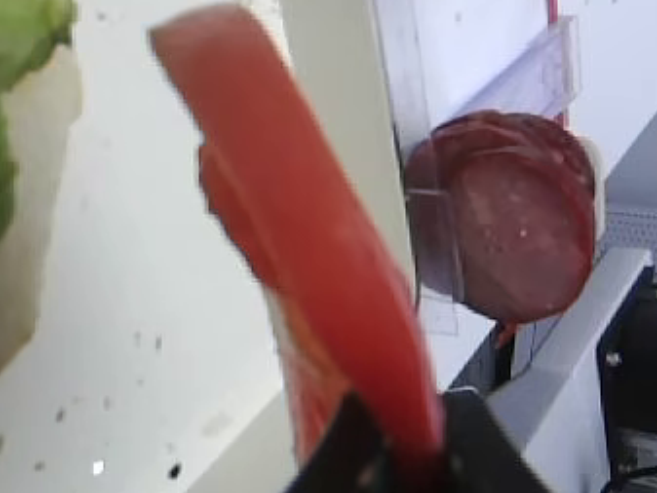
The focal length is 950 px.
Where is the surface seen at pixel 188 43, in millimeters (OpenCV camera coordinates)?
(-15, -21, 102)

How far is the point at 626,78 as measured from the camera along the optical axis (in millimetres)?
506

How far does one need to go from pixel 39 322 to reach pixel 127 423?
0.038 metres

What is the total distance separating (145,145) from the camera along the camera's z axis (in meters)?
0.221

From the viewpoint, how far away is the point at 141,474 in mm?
235

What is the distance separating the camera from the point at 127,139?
0.711 ft

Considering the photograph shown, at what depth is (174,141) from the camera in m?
0.229

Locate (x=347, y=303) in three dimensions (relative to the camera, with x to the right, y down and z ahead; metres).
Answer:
(0.002, 0.006, 0.100)

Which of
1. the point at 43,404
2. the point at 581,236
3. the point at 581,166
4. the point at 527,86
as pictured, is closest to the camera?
the point at 43,404

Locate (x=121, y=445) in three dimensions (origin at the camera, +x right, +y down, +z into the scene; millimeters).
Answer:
(-48, 46, 228)

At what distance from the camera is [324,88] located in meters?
0.264

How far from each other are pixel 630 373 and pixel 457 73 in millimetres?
192

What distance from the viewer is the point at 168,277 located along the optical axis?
233 millimetres

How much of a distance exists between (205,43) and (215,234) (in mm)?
146

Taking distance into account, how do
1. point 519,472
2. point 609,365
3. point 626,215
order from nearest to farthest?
point 519,472, point 609,365, point 626,215

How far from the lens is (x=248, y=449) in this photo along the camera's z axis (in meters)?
0.262

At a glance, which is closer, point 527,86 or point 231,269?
point 231,269

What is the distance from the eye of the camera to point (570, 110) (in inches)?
17.48

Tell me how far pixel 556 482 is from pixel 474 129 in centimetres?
23.6

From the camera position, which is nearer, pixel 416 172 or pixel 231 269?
pixel 231 269

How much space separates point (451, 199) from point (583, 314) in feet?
0.661

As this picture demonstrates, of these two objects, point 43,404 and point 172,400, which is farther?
point 172,400
